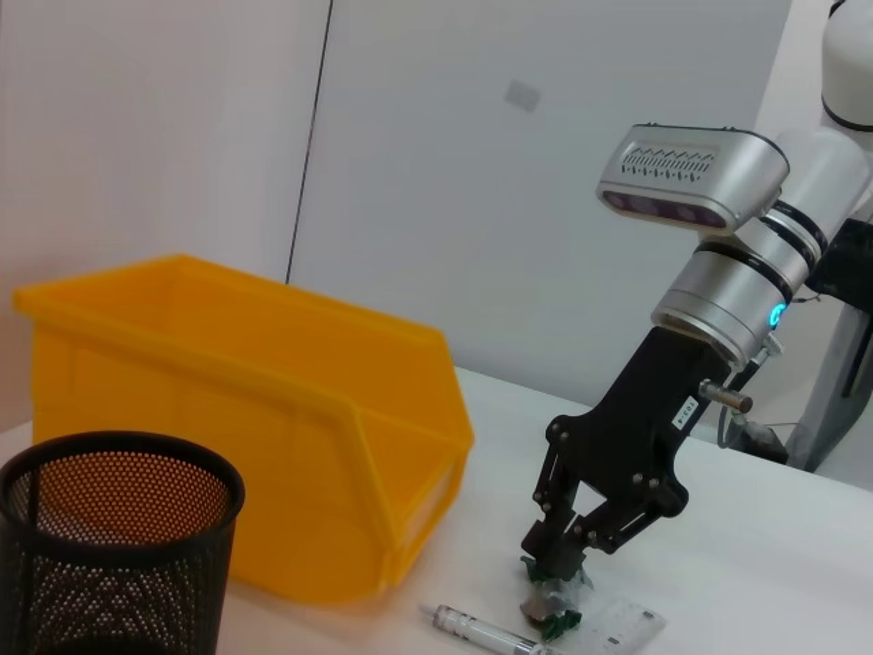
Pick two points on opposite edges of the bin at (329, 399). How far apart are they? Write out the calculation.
Physical size ≈ 23.6 cm
Opposite edges: (33, 366), (456, 492)
Size in the image = √((456 - 33)² + (492 - 366)²) = 441 px
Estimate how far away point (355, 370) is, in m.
0.510
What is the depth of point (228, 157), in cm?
69.1
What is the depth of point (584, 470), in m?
0.434
